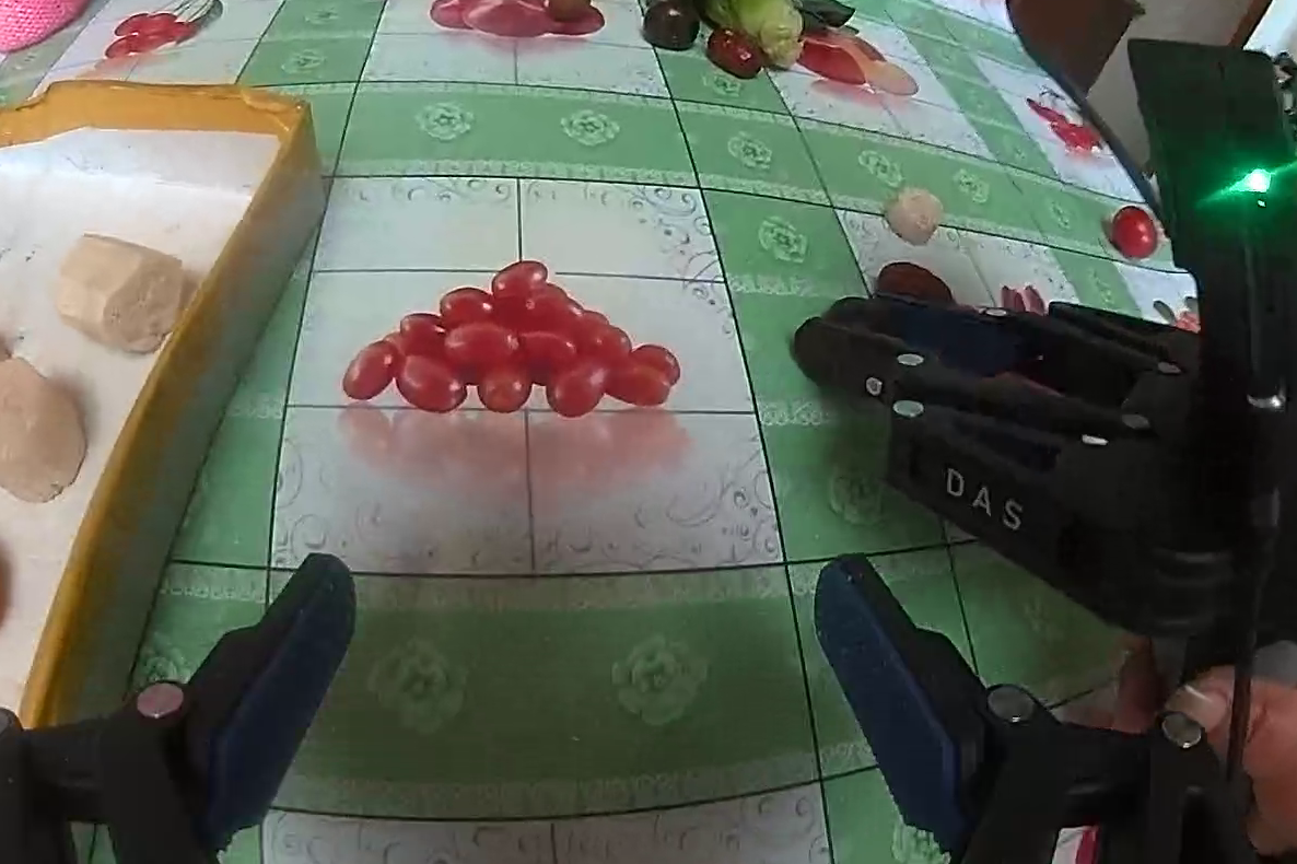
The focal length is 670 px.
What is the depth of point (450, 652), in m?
0.148
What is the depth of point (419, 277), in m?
0.203
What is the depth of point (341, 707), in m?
0.136
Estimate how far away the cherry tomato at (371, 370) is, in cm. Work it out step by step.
Physical span ≈ 2.0 cm
Opposite edges: (347, 395), (396, 346)
Apparent span = sqrt((396 - 347)^2 + (395 - 346)^2) = 69 px
Depth = focal length * physical span / apparent span = 670 * 2.0 / 69 = 19.4 cm
